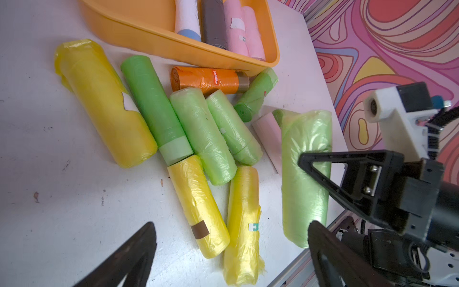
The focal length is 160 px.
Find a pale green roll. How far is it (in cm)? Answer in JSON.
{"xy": [244, 146], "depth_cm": 27.7}
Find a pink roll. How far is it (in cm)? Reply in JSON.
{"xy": [235, 24], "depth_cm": 33.4}
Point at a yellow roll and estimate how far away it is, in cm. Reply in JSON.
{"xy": [201, 211], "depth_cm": 21.5}
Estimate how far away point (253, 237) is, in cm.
24.1
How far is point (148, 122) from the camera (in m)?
0.22
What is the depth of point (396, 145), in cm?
18.0
